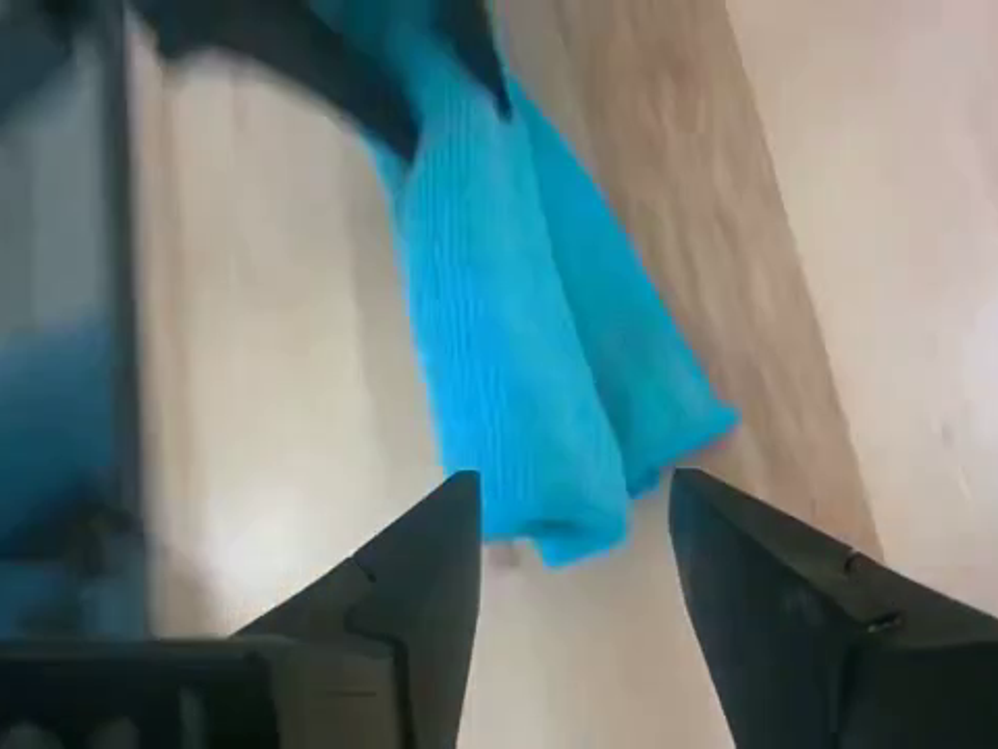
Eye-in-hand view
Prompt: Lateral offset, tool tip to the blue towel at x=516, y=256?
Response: Something like 0.4 inches to the left.

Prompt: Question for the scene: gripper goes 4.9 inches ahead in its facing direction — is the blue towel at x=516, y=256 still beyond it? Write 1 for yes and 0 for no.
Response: 0

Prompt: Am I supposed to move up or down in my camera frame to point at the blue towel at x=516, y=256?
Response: Head up to aim at the blue towel at x=516, y=256.

